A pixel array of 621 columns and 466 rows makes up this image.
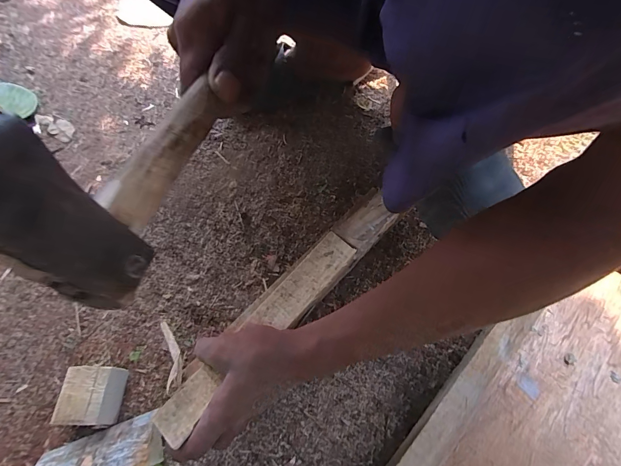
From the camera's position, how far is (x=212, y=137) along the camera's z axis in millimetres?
580

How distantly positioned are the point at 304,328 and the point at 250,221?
24.2 centimetres

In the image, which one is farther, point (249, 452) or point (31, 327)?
point (31, 327)

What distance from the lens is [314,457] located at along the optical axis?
360 mm

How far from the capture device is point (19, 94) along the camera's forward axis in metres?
0.639

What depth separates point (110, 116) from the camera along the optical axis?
61.0cm

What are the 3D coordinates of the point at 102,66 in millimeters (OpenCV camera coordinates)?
(-429, -342, 687)

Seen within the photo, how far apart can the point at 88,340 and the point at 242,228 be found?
0.794 ft

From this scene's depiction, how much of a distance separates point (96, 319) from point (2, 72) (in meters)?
0.608

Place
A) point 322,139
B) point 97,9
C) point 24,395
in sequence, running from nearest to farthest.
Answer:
1. point 24,395
2. point 322,139
3. point 97,9

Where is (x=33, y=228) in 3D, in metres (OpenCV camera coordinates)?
(-0.093, -0.001, 0.113)

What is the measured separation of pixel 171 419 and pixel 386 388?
0.762 feet

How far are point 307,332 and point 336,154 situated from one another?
35.0 cm

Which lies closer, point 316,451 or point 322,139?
point 316,451

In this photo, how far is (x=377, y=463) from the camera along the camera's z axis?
0.354 m

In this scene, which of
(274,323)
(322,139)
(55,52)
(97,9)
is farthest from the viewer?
(97,9)

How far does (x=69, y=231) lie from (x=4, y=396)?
0.440m

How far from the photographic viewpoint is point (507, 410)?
0.365 meters

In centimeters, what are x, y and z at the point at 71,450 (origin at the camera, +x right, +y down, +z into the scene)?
(-25.9, 23.6, 36.2)

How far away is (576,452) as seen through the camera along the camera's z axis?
0.344 metres

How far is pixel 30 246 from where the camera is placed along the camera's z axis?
112mm

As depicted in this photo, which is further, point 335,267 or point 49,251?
point 335,267

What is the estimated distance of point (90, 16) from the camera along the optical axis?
0.769m
